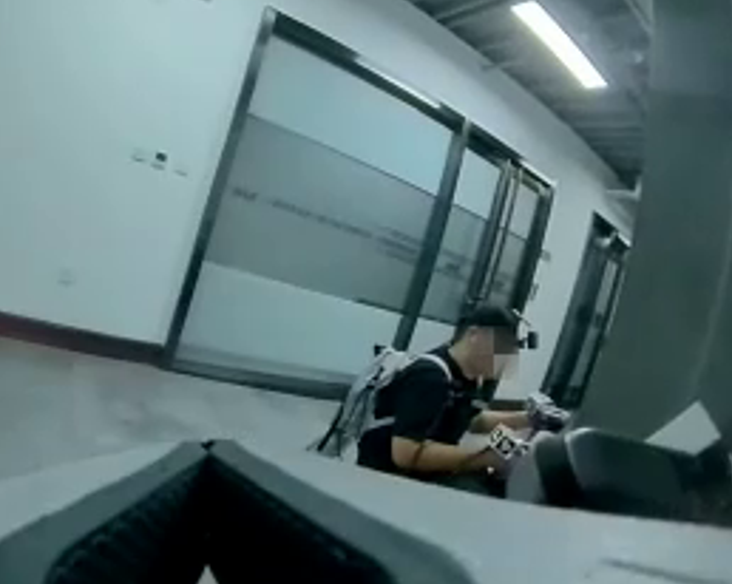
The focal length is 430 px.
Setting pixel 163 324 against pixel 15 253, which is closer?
pixel 15 253

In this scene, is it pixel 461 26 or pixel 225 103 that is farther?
pixel 461 26

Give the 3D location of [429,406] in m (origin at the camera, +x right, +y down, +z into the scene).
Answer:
(0.208, 0.362, 1.418)

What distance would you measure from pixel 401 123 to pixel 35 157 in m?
2.837

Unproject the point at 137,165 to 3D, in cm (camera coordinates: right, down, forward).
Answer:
(-138.2, -78.5, 230.8)

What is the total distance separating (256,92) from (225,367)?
2004mm

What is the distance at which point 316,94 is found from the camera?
300.9 centimetres

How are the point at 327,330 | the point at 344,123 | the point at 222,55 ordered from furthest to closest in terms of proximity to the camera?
the point at 327,330
the point at 344,123
the point at 222,55

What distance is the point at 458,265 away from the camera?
4.307 m

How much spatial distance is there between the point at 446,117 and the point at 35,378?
3.764 meters

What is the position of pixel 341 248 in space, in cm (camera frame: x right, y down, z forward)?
(-18.2, -34.6, 343.6)

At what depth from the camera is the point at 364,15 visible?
3090mm

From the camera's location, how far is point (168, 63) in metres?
2.273

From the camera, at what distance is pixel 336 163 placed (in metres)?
3.236

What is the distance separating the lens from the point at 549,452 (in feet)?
0.529

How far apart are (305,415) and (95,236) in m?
1.918

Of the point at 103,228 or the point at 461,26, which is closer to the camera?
the point at 103,228

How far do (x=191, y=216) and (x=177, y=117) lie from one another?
0.670 meters

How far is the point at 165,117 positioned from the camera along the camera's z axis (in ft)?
7.704

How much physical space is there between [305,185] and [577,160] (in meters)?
3.871

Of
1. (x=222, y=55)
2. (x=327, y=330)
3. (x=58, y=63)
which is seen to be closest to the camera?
(x=58, y=63)

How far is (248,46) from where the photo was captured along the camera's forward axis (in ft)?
8.451

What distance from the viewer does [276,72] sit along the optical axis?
2.775 m
